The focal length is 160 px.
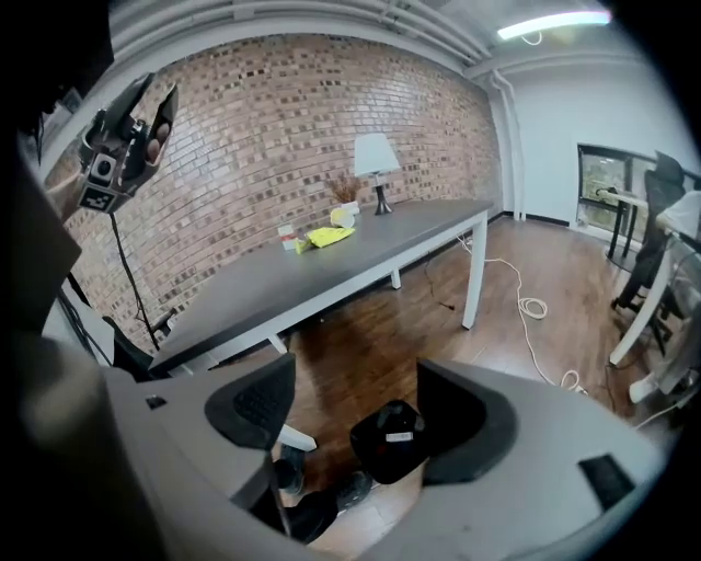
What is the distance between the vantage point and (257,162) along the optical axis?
2.700ft

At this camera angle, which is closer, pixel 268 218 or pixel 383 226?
pixel 383 226

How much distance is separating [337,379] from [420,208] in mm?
990

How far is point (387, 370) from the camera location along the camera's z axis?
0.838 meters

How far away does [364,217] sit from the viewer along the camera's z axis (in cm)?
78.8

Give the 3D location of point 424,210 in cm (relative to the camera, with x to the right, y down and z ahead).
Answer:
(29.8, -27.3, 61.0)

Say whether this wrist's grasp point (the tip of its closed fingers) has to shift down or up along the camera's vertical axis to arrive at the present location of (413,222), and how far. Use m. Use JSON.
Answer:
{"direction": "up", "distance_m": 0.226}

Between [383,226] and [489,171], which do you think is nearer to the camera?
[383,226]

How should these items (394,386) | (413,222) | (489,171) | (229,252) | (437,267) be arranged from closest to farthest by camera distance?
1. (413,222)
2. (394,386)
3. (229,252)
4. (437,267)
5. (489,171)

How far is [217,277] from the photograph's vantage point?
1.997ft

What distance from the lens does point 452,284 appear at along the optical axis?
1303 mm

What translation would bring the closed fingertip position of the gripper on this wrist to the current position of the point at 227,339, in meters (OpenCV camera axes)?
(-0.209, 0.053, 0.131)

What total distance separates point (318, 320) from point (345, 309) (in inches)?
9.91

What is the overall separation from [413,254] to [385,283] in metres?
1.190

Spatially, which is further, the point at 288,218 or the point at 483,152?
the point at 483,152

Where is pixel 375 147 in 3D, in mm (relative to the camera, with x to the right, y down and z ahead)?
(103, -560, 592)

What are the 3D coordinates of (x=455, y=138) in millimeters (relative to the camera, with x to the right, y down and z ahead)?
(1215, -1631, 1381)

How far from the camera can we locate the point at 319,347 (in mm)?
1099

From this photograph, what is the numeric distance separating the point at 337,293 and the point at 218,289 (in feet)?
1.380

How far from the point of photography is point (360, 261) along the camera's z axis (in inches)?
12.92

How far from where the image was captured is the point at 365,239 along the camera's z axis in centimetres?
45.6

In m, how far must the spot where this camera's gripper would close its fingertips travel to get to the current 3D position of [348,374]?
0.922

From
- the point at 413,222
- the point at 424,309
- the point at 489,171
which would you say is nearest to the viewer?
the point at 413,222

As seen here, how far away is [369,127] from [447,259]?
4.892 feet

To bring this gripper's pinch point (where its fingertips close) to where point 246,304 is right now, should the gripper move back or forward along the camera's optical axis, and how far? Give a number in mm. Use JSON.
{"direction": "forward", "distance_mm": 190}

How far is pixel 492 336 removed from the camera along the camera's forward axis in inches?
30.85

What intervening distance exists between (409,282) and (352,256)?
4.176 feet
